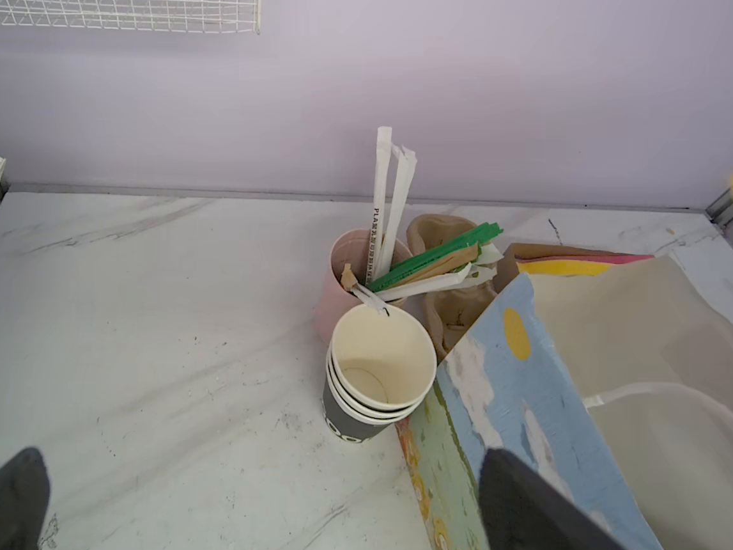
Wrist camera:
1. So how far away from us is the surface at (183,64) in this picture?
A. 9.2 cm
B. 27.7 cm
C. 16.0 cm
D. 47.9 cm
D.
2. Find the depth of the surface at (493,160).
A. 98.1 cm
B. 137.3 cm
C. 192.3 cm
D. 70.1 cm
D.
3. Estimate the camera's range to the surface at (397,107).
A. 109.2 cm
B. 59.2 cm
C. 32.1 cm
B.
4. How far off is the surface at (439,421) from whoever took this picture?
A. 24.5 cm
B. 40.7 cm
B.
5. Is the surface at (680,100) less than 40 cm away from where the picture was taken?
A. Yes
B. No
B.
